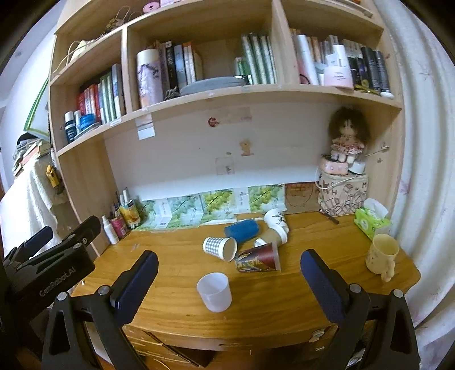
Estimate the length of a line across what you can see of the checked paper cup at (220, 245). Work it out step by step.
Physical span ≈ 6.0 cm
Opposite edges: (215, 256), (224, 237)
Apparent span = √((224 − 215)² + (256 − 237)²) = 21 px
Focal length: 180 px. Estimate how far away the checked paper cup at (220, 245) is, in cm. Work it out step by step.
Distance = focal length × physical span / apparent span = 180 × 6.0 / 21 = 51.4 cm
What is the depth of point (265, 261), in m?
0.40
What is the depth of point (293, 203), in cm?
73.5
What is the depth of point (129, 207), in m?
0.69
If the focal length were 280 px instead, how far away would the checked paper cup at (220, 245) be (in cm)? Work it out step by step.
Distance = focal length × physical span / apparent span = 280 × 6.0 / 21 = 80.0 cm
